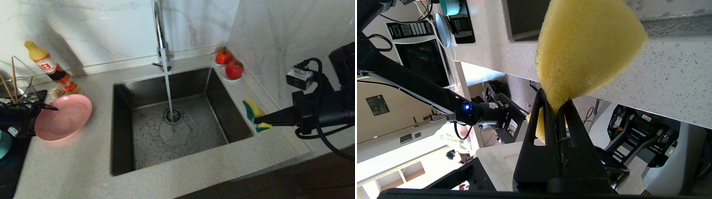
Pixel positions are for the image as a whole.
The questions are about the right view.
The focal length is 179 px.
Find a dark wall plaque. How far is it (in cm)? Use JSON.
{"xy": [377, 104], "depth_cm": 273.2}
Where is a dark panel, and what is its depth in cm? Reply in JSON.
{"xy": [409, 27], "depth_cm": 114.5}
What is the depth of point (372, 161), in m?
2.665
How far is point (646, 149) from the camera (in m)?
1.067
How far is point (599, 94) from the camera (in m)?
0.321
